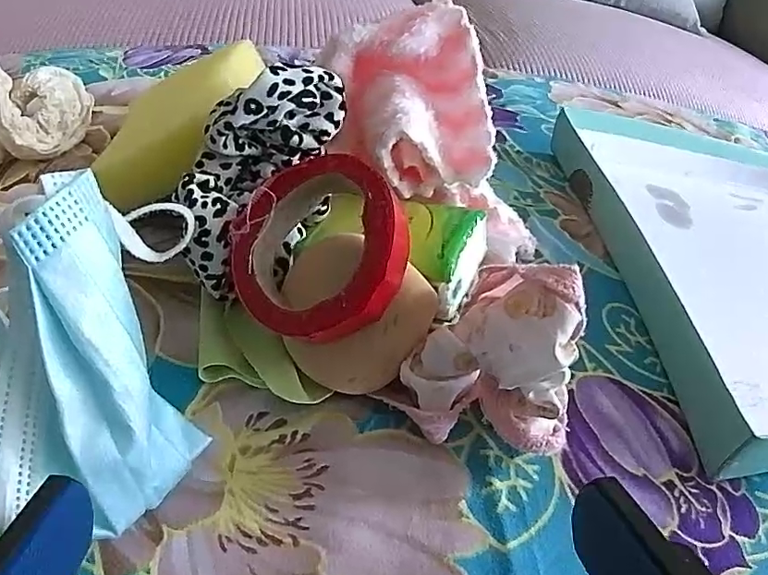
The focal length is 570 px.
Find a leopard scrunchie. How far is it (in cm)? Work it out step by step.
Position in the image: (259, 137)
Edge pixels: (188, 260), (310, 64)
Span in pixels = √((310 − 188)² + (260 − 64)²) = 231 px
Physical span ≈ 7.7 cm
Distance = focal length × physical span / span in pixels = 570 × 7.7 / 231 = 19.0 cm
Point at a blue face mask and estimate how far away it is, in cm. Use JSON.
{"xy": [74, 330], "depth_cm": 12.6}
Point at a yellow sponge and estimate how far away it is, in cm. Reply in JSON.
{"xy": [174, 117], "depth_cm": 22.3}
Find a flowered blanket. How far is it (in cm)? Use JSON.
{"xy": [332, 570], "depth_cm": 14.4}
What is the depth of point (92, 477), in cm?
13.0
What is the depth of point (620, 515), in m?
0.09
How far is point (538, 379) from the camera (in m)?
0.14
